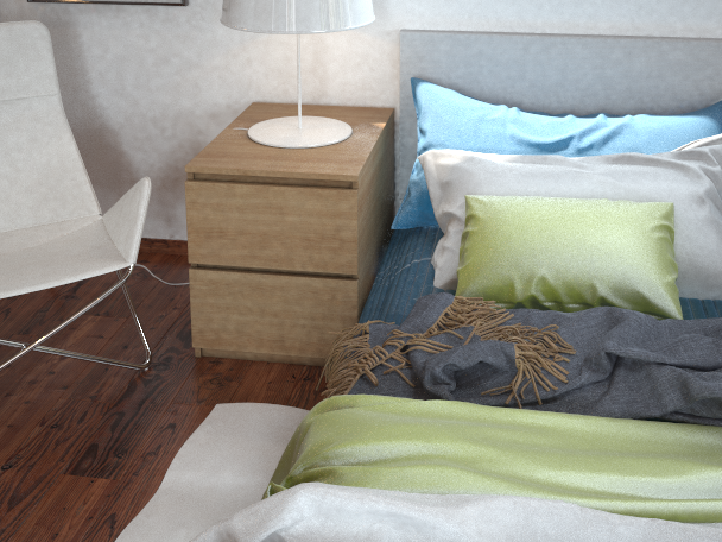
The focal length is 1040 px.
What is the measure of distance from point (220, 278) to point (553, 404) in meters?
1.03

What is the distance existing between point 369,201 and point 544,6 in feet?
2.49

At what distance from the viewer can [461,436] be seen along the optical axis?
1.68m

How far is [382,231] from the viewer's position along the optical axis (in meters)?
2.91

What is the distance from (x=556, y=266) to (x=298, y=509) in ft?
2.97

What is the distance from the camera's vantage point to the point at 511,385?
190cm

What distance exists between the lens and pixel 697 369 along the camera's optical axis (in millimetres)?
1856

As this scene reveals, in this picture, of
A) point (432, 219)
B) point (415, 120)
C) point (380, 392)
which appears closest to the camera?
point (380, 392)

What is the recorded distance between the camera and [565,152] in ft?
8.63

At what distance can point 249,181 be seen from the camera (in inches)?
99.2

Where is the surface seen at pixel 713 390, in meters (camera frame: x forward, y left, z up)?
(1.73, -0.57, -0.19)

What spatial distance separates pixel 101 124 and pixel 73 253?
76 cm

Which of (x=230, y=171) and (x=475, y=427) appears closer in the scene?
(x=475, y=427)

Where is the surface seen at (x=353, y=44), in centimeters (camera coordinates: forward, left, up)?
(295, 2, 65)

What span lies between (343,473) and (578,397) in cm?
48

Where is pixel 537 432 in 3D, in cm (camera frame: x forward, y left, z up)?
(173, -28, -25)

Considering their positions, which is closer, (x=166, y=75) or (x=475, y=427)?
(x=475, y=427)

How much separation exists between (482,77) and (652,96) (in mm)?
470

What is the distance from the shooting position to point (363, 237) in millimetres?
2593

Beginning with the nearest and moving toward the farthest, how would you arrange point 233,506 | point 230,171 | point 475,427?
point 475,427 → point 233,506 → point 230,171

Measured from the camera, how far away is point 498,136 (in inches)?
105

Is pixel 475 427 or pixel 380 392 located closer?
pixel 475 427

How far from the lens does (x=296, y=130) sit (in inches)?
108
